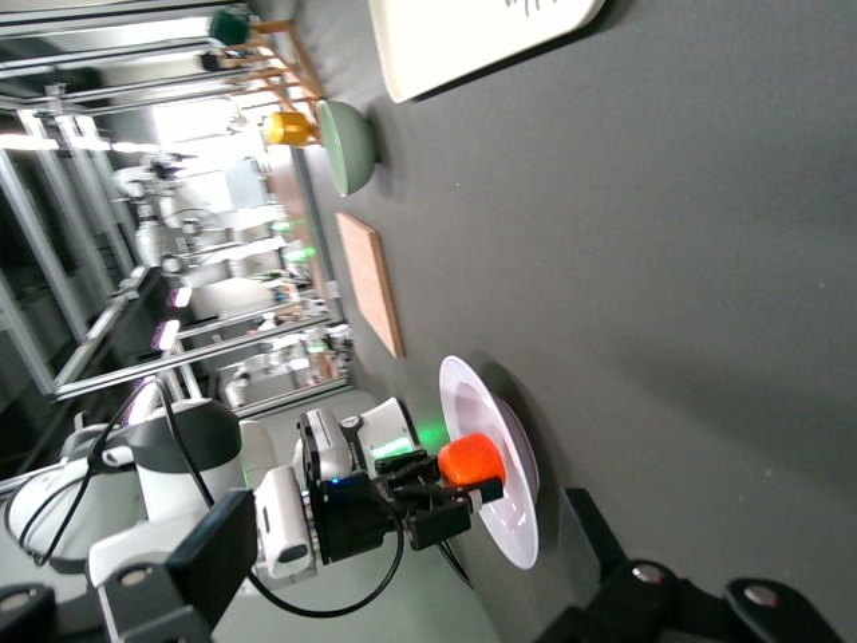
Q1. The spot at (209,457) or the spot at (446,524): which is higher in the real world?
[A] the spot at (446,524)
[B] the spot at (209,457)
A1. B

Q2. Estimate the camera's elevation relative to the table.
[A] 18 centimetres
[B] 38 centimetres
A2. A

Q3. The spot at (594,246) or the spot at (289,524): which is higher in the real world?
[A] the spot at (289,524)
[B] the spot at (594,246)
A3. A

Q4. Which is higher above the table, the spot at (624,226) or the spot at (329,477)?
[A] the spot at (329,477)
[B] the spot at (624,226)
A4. A

